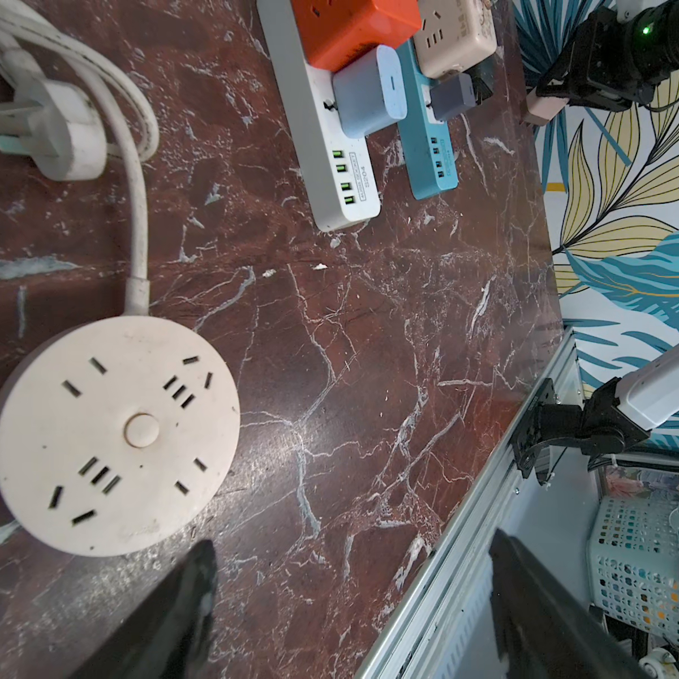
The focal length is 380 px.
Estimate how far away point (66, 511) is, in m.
0.152
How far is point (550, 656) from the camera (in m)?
0.070
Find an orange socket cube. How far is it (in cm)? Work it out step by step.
Pixel: (343, 26)
Edge pixels: (300, 35), (412, 35)
Size in the image = 412 - 300 = 112 px
Real size: about 7.6 cm
Distance from the camera = focal length * real size / size in the image = 380 * 7.6 / 112 = 25.8 cm
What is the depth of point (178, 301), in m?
0.219
